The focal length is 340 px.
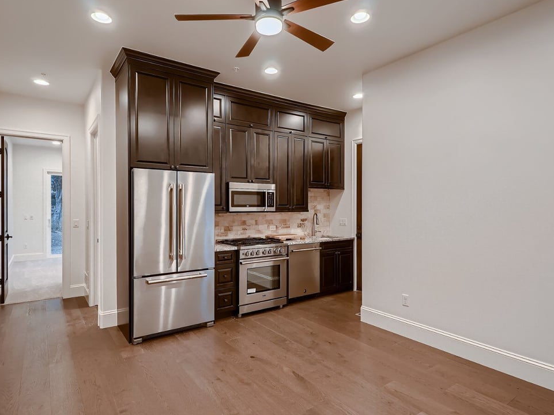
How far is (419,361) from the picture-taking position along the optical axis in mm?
2950

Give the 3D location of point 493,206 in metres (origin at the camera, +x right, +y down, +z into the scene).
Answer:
(1.81, -0.01, 2.84)

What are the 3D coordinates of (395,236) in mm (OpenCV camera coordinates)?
(1264, 313, 3612)

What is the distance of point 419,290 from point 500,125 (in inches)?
65.7

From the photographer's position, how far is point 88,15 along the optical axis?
8.88 ft

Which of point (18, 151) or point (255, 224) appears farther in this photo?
point (18, 151)

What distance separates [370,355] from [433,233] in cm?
129

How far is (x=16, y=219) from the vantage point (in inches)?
328

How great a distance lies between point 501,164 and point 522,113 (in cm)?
42

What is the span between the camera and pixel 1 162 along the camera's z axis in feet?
14.9

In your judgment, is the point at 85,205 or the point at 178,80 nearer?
the point at 178,80

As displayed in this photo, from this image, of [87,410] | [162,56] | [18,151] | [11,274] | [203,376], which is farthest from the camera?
[18,151]

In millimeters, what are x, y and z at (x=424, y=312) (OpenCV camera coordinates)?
(1453, 1039, 3340)

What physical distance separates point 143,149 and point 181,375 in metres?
2.13

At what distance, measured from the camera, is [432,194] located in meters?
3.28

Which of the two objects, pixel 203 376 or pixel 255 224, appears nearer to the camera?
pixel 203 376

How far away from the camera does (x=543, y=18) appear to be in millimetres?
2557

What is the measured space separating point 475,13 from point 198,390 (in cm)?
363

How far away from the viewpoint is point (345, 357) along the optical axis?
9.91 feet

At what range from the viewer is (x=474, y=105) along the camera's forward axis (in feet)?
9.72

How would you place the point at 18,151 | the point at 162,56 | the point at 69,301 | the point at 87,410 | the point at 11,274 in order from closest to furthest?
the point at 87,410
the point at 162,56
the point at 69,301
the point at 11,274
the point at 18,151

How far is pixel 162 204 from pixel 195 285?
0.94m

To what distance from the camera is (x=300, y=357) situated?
119 inches
